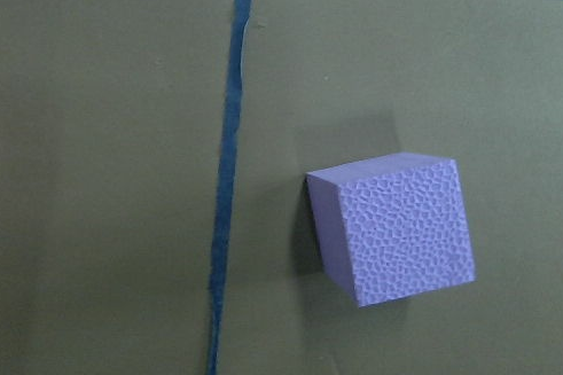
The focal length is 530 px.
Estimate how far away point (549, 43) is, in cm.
32.4
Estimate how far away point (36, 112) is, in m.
0.304
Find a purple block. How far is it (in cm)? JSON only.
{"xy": [389, 212], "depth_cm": 25.7}
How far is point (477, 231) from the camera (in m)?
0.322
